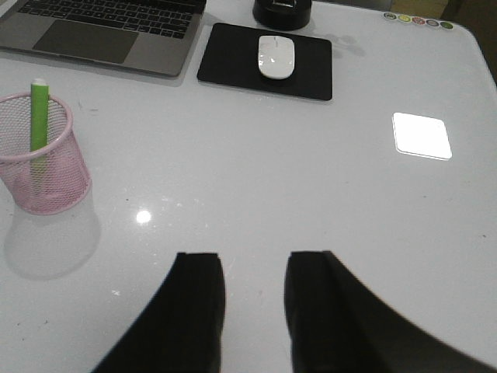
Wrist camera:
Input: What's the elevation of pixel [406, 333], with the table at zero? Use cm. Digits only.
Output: 30.0
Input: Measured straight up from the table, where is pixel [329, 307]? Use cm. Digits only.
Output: 28.7
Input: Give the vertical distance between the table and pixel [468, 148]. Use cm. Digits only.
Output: 0.0
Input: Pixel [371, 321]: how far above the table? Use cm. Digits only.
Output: 29.7
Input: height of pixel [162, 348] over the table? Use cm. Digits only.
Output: 29.5
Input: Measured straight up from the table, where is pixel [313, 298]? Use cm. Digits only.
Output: 28.4
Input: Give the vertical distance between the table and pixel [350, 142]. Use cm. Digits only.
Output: 0.0
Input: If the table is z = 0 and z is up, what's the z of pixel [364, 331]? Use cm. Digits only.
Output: 29.9
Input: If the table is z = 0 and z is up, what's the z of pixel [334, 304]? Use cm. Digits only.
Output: 28.6
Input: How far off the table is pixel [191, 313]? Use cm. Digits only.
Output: 28.9
